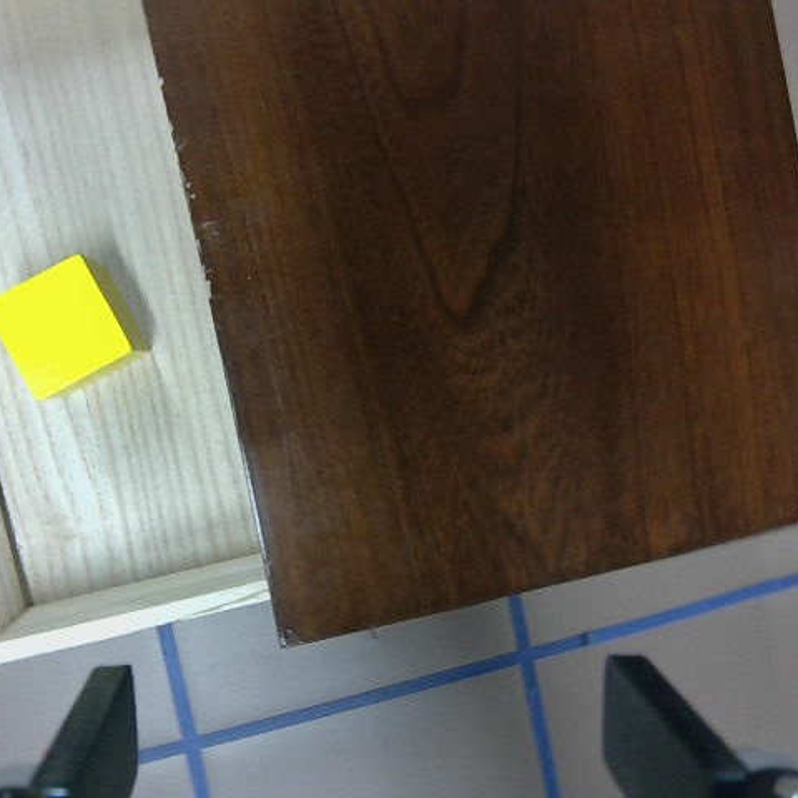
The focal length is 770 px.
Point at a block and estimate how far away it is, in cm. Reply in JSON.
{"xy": [64, 325], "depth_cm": 34.0}
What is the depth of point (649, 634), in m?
0.555
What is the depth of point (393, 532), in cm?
31.7
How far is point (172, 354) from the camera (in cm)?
39.3
